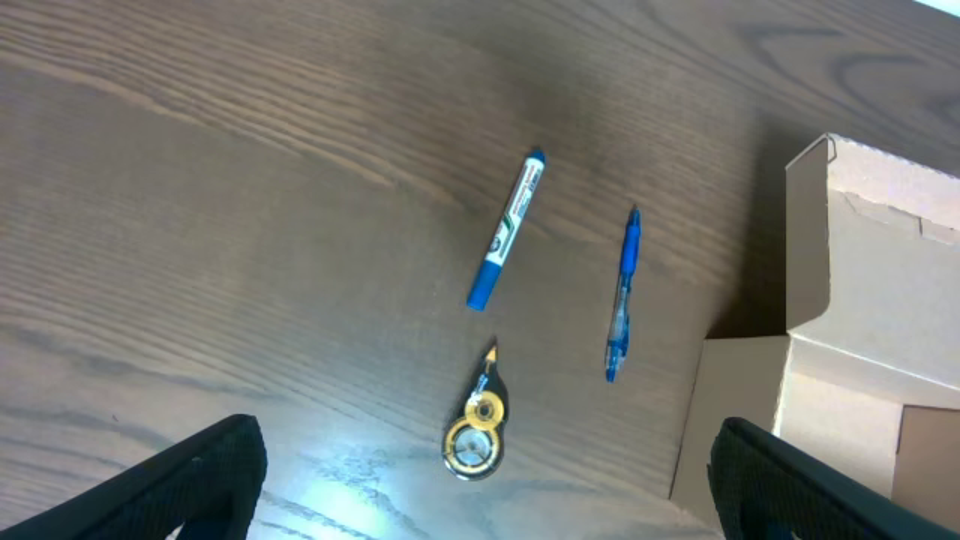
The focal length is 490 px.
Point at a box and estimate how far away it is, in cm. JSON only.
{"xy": [821, 383], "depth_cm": 40.7}
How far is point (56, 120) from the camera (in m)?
0.375
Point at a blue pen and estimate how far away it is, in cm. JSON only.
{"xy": [618, 342], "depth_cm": 39.2}
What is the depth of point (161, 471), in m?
0.069
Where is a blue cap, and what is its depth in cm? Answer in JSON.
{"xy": [488, 275], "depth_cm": 38.2}
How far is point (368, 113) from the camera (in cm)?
40.2
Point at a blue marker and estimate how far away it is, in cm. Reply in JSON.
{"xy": [534, 164], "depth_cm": 39.9}
